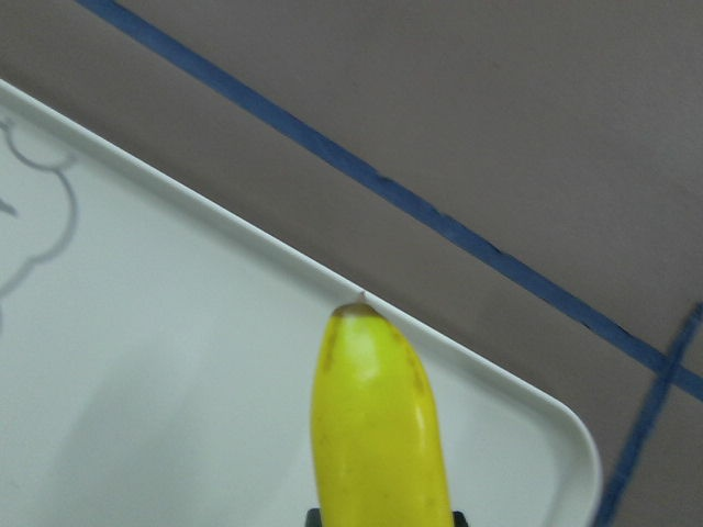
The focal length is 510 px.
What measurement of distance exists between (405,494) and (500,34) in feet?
0.730

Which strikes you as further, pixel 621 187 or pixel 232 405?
pixel 621 187

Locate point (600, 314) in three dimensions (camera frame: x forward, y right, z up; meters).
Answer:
(0.248, 0.120, -0.023)

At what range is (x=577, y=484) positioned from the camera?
234 millimetres

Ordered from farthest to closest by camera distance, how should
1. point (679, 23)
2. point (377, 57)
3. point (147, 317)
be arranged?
1. point (679, 23)
2. point (377, 57)
3. point (147, 317)

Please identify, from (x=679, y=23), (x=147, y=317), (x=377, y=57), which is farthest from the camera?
(x=679, y=23)

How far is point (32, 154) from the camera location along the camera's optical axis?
0.706ft

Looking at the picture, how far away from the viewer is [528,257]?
245 millimetres

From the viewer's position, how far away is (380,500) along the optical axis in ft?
0.369

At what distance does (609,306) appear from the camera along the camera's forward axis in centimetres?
24.9

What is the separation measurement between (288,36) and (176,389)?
165mm

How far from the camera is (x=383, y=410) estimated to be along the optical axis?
99mm

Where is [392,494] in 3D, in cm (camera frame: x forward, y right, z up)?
(11.1, 0.9, -5.0)

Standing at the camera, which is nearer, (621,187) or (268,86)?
(268,86)

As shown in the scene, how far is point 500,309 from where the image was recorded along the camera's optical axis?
241 mm

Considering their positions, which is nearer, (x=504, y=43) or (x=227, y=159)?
(x=227, y=159)

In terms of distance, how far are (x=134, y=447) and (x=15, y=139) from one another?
139 mm

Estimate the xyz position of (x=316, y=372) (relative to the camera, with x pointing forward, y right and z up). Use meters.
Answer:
(0.115, -0.008, -0.024)

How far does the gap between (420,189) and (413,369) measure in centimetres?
14.8

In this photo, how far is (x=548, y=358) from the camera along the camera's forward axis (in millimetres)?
242

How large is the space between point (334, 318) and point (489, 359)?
0.139 metres

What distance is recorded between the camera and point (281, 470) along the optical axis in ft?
0.724

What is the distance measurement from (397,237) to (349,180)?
3.4 cm
